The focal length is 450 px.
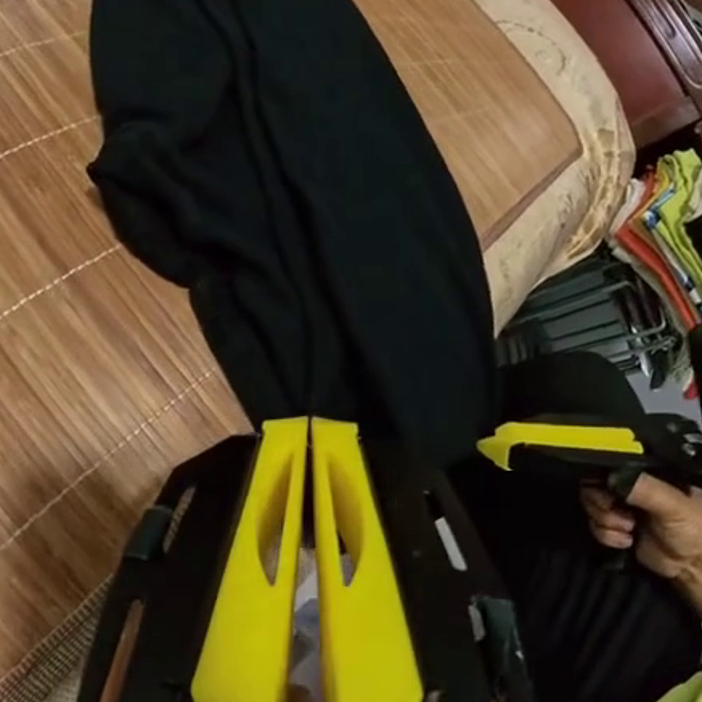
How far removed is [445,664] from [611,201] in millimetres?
1041

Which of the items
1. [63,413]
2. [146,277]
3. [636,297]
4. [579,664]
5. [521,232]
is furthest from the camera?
[636,297]

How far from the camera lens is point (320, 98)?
0.301 m

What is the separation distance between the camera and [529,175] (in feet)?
1.831

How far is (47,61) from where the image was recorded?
0.208 metres

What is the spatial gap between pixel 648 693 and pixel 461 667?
1.445ft

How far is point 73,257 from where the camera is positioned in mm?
187

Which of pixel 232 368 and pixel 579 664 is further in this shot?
pixel 579 664

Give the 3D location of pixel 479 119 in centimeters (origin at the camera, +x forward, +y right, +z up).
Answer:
(52.2, 16.0, 28.7)

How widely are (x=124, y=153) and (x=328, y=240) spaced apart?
12.0cm

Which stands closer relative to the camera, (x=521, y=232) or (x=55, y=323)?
(x=55, y=323)

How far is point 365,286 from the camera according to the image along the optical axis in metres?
0.270

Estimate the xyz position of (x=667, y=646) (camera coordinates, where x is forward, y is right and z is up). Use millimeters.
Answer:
(320, 323, -266)

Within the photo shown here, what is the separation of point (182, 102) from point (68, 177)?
7.5 cm

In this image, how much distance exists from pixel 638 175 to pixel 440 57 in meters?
0.744

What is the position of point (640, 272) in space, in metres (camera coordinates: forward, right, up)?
(0.898, 0.634, 0.194)

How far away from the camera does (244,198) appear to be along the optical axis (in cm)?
24.2

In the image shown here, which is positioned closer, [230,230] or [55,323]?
[55,323]

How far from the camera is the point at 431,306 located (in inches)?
12.04

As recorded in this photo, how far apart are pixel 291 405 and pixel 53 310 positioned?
12.1 cm

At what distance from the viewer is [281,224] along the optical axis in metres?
0.248

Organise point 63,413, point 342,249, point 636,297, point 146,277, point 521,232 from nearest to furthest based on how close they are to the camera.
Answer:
1. point 63,413
2. point 146,277
3. point 342,249
4. point 521,232
5. point 636,297

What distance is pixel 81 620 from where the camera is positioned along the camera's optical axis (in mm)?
137
